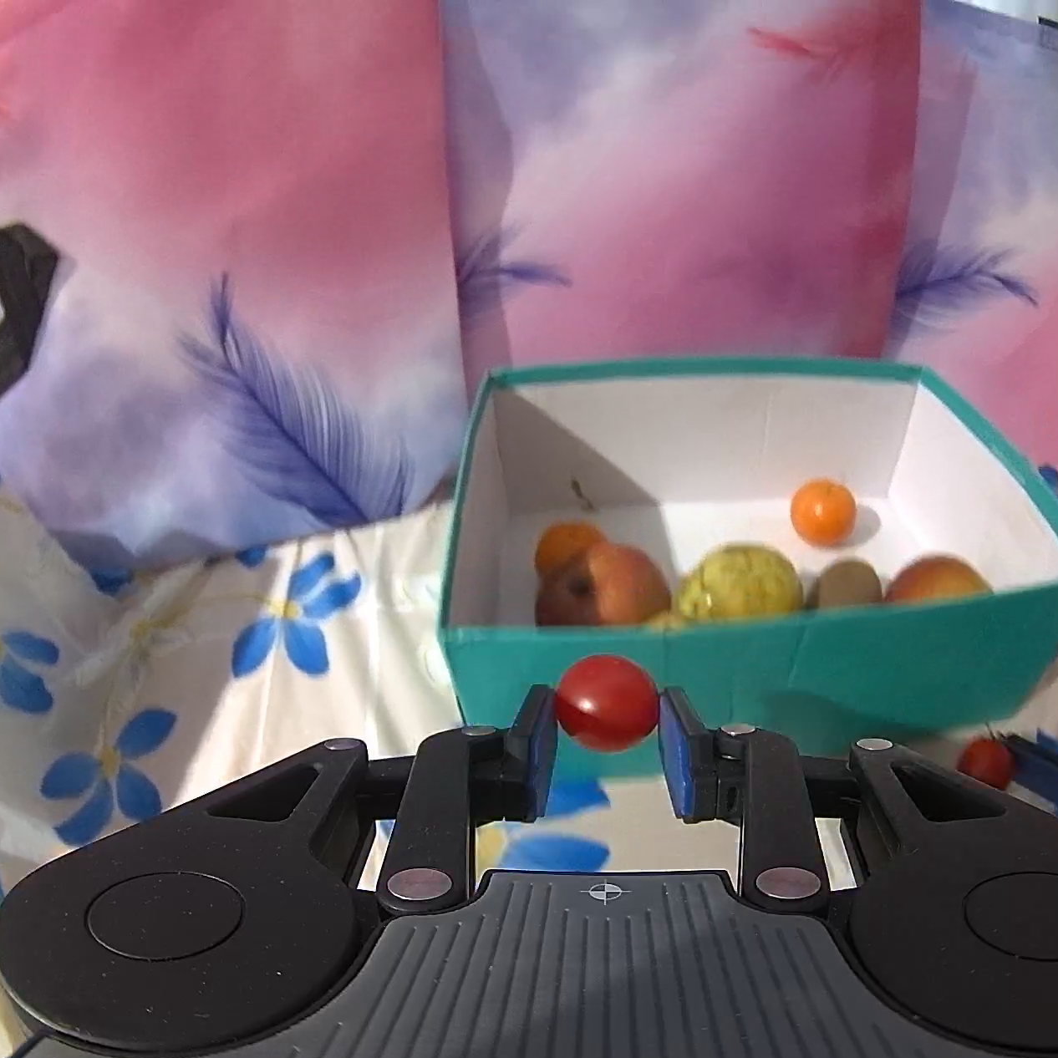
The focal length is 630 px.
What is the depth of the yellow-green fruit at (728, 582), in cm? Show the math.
True size ≈ 6.0 cm
Endpoints: (678, 585), (799, 579)
Size in pixels = √((799 − 678)² + (585 − 579)²) = 121 px
Distance = focal length × true size ÷ size in pixels = 630 × 6.0 ÷ 121 = 31.2 cm
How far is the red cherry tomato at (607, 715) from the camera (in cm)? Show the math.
True size ≈ 2.0 cm
Endpoints: (607, 655), (607, 751)
Size in pixels = 751 − 655 = 96 px
Distance = focal length × true size ÷ size in pixels = 630 × 2.0 ÷ 96 = 13.1 cm
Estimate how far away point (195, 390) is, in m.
0.328
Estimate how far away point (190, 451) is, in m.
0.346
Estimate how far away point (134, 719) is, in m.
0.291
